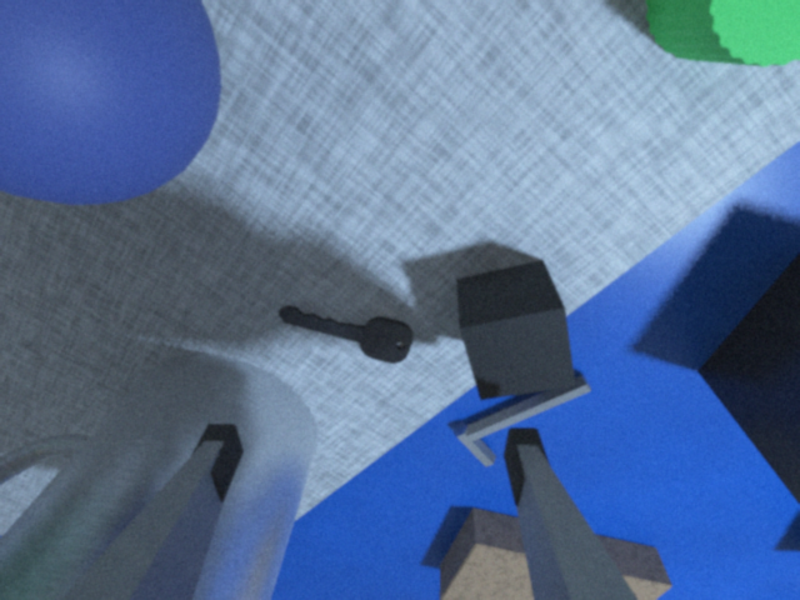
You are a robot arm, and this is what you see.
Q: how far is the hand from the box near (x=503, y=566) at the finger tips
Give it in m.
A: Roughly 0.143 metres
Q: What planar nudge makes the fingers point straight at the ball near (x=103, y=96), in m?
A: 0.045 metres to the left, 0.096 metres up
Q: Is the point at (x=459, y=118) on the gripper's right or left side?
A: Right
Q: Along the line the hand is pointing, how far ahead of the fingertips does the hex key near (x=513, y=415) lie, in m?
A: Roughly 0.039 metres
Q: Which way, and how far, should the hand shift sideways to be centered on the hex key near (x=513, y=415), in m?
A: 0.056 metres to the right
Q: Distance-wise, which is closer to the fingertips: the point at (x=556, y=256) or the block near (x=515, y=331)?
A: The block near (x=515, y=331)
